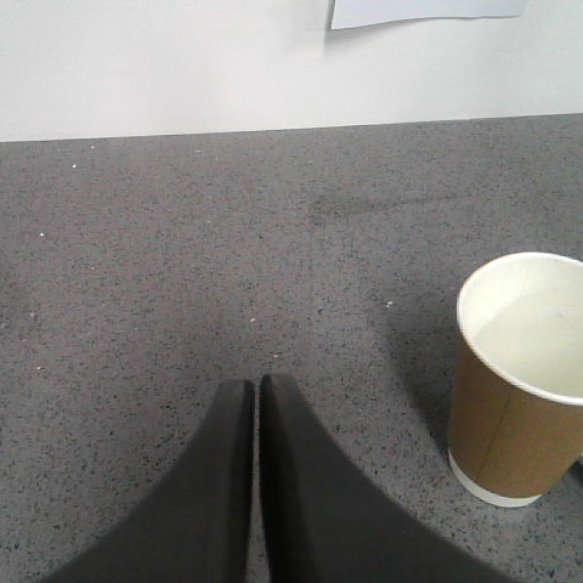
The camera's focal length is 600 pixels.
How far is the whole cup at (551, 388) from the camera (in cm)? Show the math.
True size ≈ 12.8 cm
Endpoints: (545, 491), (561, 256)
Apparent size = √((561 - 545)² + (491 - 256)²) = 236 px
Distance from the camera = focal length × true size / apparent size = 600 × 12.8 / 236 = 32.5 cm
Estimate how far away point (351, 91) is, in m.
0.640
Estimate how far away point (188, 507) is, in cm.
7.4
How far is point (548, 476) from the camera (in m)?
0.315
